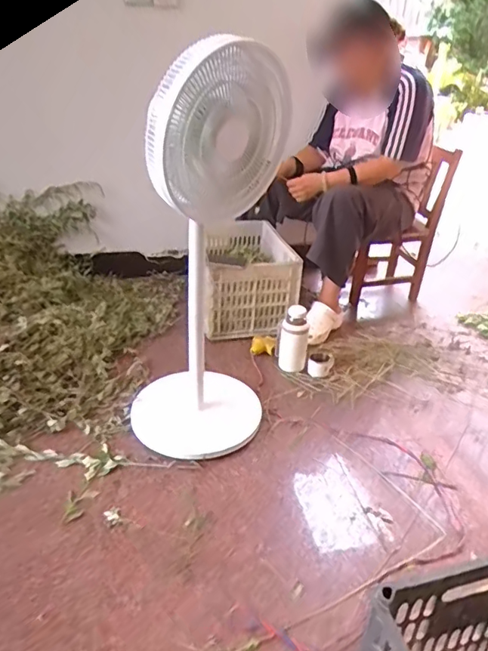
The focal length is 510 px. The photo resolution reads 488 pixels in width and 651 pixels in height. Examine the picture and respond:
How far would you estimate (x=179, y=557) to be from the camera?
3.525 ft

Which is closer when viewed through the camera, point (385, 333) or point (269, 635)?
point (269, 635)

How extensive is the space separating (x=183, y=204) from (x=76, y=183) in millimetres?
1099

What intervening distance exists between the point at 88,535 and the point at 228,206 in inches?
30.96

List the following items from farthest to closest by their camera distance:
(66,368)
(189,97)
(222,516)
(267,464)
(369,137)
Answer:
(369,137) → (66,368) → (267,464) → (222,516) → (189,97)

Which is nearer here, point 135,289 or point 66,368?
point 66,368

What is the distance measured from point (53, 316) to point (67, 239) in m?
0.643

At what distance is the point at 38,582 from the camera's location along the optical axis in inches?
39.44

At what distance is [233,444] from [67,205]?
124.1cm

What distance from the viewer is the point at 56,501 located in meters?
1.176

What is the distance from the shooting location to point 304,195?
189.2cm

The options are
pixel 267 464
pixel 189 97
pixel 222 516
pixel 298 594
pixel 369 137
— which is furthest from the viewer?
pixel 369 137

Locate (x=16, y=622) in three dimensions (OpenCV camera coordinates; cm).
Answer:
(-41.3, 54.1, 93.6)

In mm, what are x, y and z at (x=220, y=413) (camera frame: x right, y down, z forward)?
(-67, 248, 1450)

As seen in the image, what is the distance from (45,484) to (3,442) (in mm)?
204

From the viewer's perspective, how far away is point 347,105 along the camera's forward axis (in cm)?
203.2

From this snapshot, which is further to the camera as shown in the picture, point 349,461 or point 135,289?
point 135,289

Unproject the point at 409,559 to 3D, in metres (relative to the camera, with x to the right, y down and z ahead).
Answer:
(0.347, 0.493, 1.080)

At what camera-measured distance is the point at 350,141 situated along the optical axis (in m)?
2.056

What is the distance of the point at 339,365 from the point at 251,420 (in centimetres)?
44.6

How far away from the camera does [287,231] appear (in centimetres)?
229.9

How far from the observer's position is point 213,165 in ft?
3.464

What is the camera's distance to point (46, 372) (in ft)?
4.926
